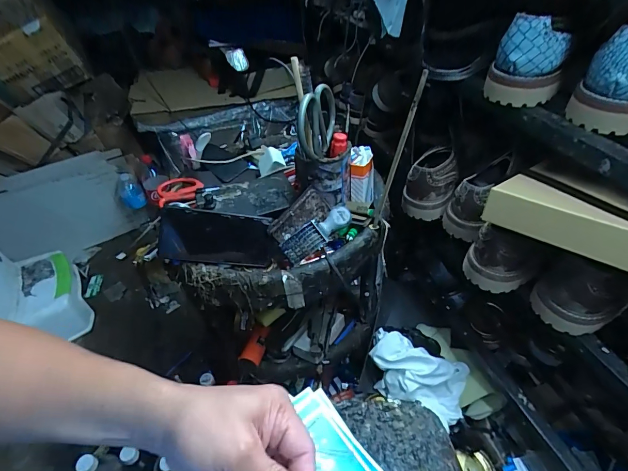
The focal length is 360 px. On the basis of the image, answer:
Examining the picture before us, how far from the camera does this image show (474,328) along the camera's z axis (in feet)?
2.624

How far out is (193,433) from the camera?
252 mm

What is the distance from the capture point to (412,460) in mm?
405

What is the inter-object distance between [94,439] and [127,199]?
3.954 feet

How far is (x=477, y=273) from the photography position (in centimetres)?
53.1

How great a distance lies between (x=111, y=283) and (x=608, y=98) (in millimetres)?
1354

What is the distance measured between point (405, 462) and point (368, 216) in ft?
1.087

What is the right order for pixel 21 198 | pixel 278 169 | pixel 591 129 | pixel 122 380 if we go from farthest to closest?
1. pixel 21 198
2. pixel 278 169
3. pixel 591 129
4. pixel 122 380

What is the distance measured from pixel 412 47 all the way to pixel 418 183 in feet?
0.797

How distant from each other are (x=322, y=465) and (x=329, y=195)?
0.364 m

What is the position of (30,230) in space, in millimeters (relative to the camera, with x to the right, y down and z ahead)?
(-989, -17, 1266)

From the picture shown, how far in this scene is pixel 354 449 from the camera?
0.401m

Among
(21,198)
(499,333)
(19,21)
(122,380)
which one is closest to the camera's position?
(122,380)

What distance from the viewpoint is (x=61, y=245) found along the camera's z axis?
1309mm

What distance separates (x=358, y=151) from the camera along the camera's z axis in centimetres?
58.3

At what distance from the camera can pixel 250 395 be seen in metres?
0.272

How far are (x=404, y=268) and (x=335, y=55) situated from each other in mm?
629

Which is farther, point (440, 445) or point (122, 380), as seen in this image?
point (440, 445)

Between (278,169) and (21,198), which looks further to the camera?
(21,198)

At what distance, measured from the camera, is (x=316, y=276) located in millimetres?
530

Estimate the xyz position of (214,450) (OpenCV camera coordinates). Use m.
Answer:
(-0.067, 0.144, 0.245)

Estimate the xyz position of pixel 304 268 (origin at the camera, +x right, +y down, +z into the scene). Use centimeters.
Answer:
(-1.4, 4.9, 53.2)

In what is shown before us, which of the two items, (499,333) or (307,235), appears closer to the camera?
(307,235)
